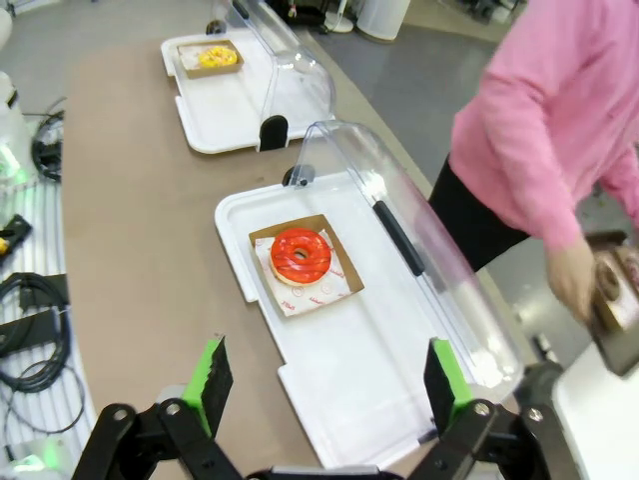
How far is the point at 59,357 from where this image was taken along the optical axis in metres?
0.501

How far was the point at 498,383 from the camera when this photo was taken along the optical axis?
348 millimetres

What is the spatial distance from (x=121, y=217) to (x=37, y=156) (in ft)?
1.391

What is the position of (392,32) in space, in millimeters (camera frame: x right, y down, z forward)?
(647, -1913, 2784)

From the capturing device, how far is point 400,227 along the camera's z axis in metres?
0.380

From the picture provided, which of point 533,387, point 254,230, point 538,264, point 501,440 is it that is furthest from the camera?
point 538,264

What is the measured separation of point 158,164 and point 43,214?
33.7 centimetres

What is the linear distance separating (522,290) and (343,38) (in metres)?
2.504

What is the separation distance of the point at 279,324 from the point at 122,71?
715 millimetres

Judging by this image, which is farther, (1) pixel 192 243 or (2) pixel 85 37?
(2) pixel 85 37

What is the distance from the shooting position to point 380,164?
45.9 centimetres

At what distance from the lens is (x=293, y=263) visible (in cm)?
51.3

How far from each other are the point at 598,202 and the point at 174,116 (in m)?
3.521

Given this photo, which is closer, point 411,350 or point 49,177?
point 411,350

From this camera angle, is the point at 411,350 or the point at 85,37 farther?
the point at 85,37

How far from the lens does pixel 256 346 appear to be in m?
0.476

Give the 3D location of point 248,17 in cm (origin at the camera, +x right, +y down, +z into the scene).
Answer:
(-13.6, -43.5, 58.0)

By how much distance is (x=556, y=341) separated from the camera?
1.739m

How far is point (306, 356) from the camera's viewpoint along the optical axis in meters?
0.478

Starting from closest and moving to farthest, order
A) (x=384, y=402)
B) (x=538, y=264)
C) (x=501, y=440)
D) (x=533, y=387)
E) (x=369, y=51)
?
1. (x=501, y=440)
2. (x=384, y=402)
3. (x=533, y=387)
4. (x=538, y=264)
5. (x=369, y=51)

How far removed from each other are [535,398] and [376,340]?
0.973 meters

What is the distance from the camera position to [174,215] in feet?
1.806

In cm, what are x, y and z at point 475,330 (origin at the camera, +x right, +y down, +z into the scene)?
(16.9, 9.0, 36.3)
